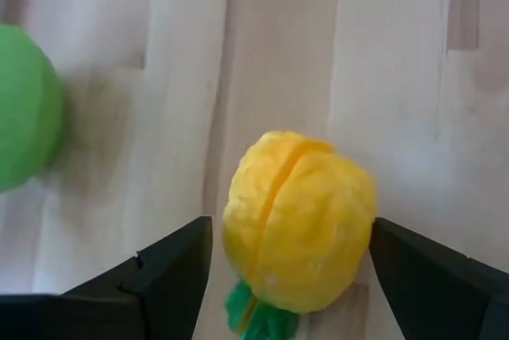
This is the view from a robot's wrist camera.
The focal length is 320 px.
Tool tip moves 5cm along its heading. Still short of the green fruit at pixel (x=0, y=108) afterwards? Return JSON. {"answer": false}
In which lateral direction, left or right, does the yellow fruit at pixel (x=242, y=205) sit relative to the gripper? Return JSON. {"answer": "left"}
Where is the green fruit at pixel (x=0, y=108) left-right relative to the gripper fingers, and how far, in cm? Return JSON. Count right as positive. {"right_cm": -10.8}
